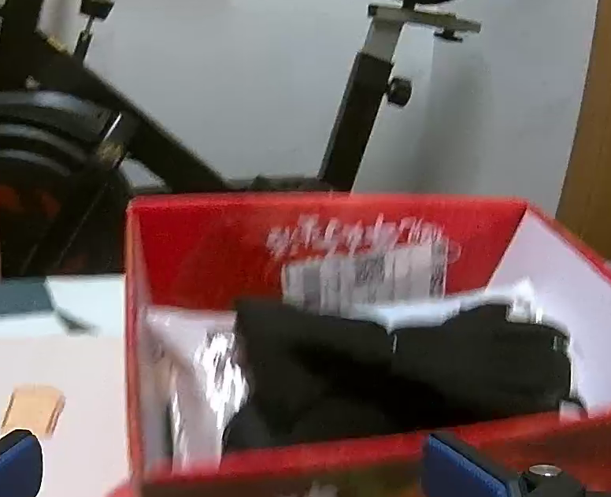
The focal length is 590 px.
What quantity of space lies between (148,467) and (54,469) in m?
0.177

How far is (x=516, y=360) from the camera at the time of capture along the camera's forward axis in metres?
0.296

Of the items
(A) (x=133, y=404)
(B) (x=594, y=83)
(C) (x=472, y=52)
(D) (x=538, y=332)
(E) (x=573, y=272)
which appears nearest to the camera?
(A) (x=133, y=404)

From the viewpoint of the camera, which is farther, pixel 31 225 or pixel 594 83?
pixel 31 225

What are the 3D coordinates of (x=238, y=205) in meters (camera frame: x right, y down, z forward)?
(-0.043, -0.028, 0.384)

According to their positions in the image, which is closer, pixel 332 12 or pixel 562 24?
pixel 562 24

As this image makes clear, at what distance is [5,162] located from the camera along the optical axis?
0.867 metres

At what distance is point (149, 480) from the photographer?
0.593ft

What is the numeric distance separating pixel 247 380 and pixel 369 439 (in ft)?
0.219

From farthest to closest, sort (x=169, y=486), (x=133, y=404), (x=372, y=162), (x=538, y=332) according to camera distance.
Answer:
(x=372, y=162) > (x=538, y=332) > (x=133, y=404) > (x=169, y=486)

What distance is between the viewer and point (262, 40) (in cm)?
117.5

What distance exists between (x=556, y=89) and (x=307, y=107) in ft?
1.847

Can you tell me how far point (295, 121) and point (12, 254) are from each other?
652 millimetres

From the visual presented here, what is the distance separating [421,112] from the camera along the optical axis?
1337 mm

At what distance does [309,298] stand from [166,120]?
0.880 metres

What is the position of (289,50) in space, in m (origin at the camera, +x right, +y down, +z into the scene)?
(-0.027, -0.417, 1.195)

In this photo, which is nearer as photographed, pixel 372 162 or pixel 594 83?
pixel 594 83

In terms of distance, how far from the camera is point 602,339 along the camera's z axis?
1.137 feet

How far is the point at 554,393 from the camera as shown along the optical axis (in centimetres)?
28.4

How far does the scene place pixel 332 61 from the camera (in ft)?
4.020

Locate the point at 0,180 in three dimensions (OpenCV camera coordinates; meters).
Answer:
(-0.502, -0.121, 0.881)

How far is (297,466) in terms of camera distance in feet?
0.632

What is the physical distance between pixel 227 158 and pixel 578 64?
0.755 meters
